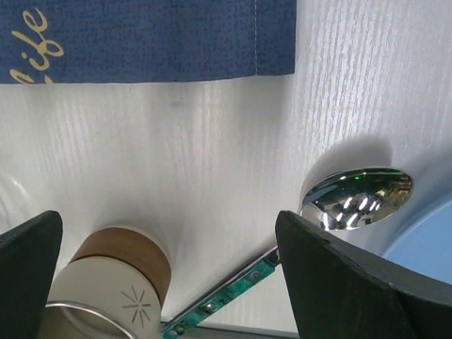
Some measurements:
The cup @ [111, 275] sits 8.2 cm from the gripper's fingertips.
